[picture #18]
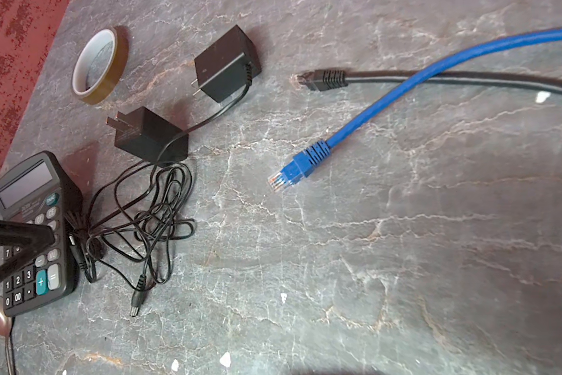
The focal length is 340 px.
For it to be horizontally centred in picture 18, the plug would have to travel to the right.
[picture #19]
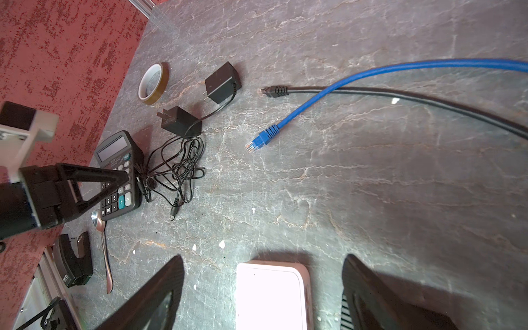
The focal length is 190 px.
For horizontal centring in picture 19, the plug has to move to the right.
